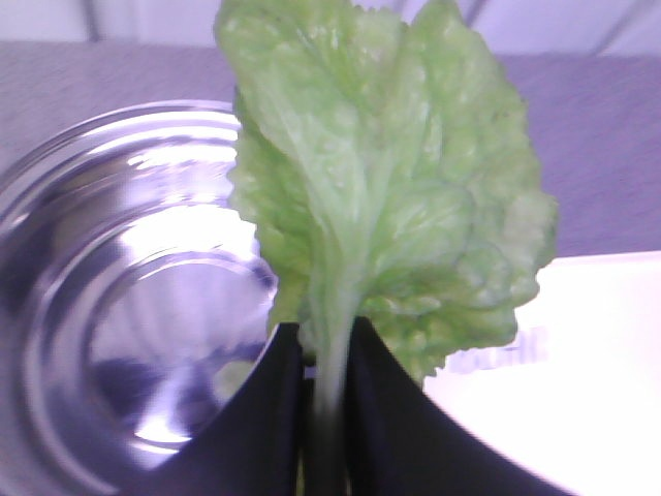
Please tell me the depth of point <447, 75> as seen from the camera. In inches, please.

About 4.7 inches from the camera.

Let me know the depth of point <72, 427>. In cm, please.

I'd estimate 26.4 centimetres.

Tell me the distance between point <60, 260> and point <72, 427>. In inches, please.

It comes to 4.1 inches.

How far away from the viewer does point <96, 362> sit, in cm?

28.5 centimetres or so.

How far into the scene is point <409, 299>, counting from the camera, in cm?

The camera is 12.3 centimetres from point <409, 299>.

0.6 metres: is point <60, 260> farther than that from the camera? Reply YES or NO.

NO

